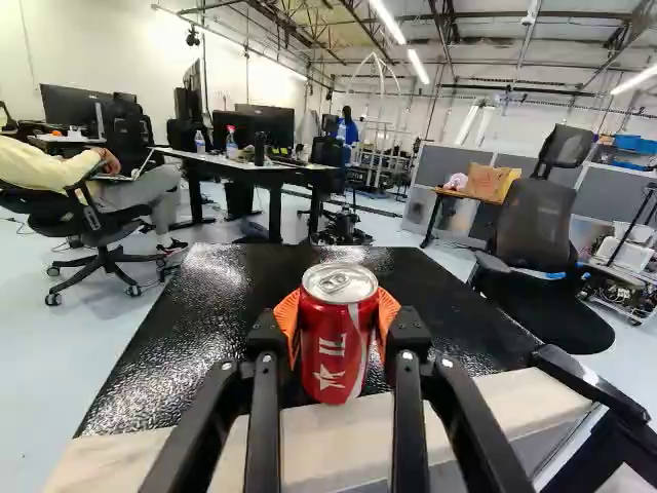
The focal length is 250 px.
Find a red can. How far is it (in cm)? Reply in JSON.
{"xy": [339, 293], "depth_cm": 17.0}
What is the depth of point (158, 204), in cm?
159.0
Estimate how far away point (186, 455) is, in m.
0.084
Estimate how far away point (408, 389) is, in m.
0.110
